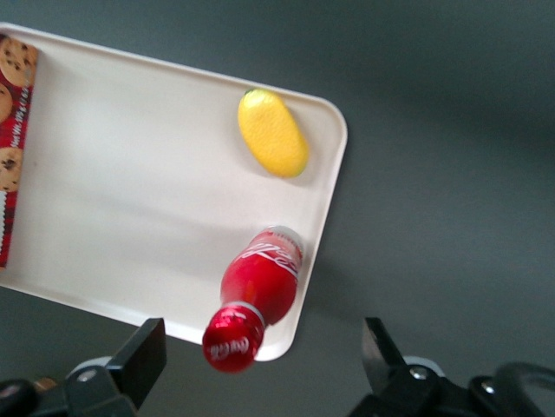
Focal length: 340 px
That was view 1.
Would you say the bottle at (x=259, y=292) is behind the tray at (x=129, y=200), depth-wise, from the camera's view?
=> nope
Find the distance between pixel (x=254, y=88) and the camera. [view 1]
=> ~0.325m
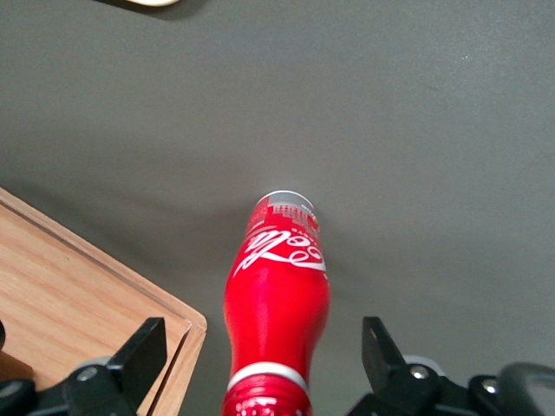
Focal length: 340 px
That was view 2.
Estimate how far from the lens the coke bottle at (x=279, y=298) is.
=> ~0.138m
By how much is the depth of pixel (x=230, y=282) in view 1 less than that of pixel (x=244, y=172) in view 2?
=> 0.038m
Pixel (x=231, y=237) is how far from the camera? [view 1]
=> ~0.344m
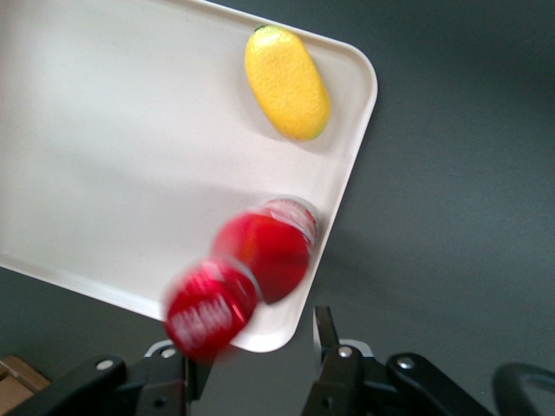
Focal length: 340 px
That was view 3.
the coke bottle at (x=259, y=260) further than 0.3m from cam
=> nope
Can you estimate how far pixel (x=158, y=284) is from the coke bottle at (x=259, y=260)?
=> ~0.215m
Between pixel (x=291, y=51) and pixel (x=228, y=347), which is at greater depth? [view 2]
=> pixel (x=228, y=347)
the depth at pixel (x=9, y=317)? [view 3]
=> ~0.333m
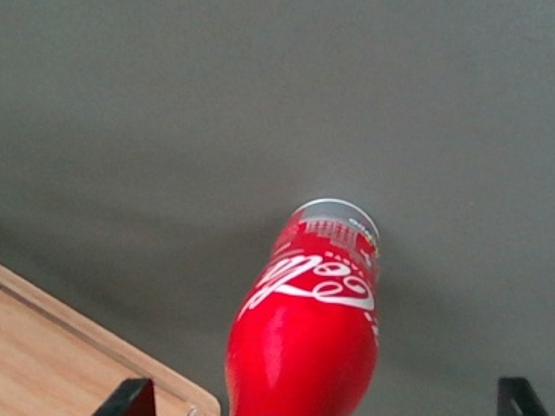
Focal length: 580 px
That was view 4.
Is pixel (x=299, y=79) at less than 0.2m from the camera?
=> nope
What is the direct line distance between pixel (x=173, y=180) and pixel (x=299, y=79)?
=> ~0.085m
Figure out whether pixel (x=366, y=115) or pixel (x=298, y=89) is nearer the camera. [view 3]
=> pixel (x=298, y=89)
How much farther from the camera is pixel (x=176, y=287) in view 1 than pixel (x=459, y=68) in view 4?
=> 0.084m
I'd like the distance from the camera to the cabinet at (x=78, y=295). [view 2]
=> ~0.224m
